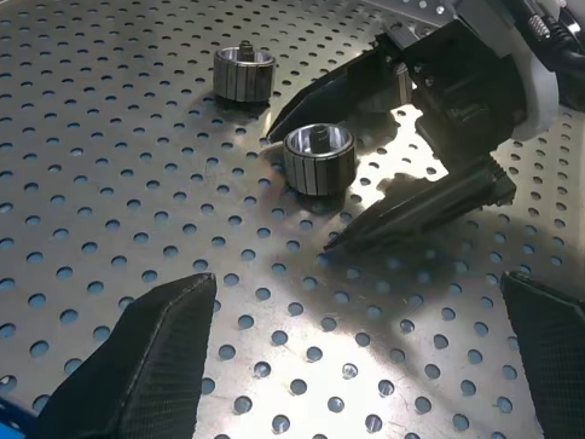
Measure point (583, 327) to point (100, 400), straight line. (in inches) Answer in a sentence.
I'd say 2.8 inches.
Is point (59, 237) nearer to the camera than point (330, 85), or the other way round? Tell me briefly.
point (59, 237)
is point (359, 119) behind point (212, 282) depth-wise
yes
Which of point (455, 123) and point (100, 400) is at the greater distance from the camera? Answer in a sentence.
It's point (455, 123).
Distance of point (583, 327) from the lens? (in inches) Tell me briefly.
2.8 inches.
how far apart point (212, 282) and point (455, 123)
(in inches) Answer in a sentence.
The distance is about 5.6 inches.
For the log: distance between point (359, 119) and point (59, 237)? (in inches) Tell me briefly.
Approximately 7.2 inches.
